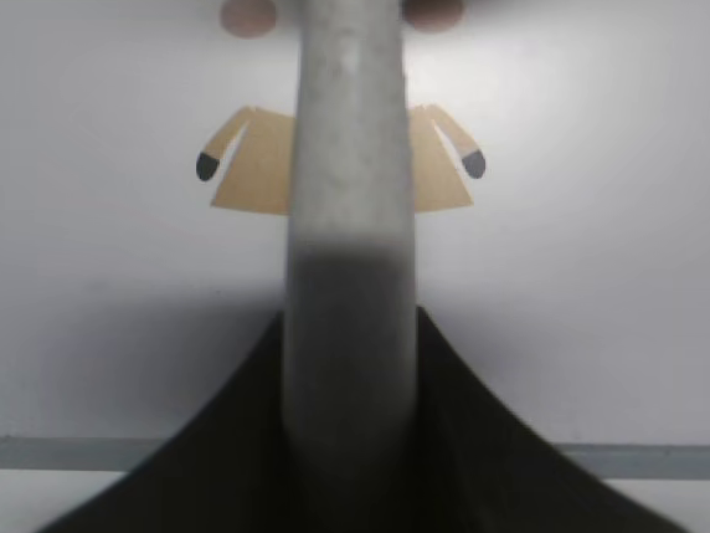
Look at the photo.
Give me the depth of the surface at 260,6.
Answer: 13.8 cm.
Not the pixel distance, the real one: how far is the surface at 577,66 from the surface at 106,331?
Answer: 12.4 cm.
Measure the straight-line distance from the surface at 232,239 to the surface at 17,223.
Answer: 5.3 cm.
Is the separation between the surface at 17,223 and the camera under 20 cm? (Y/N)
Answer: Y.
Is the surface at 106,331 less than 7.6 cm from the camera? (Y/N)
Answer: N.
Say the depth of the surface at 232,239.
Answer: 14.2 cm.
What is the distance between the surface at 174,406 and the surface at 260,6, measured point to point?
Answer: 9.6 cm.
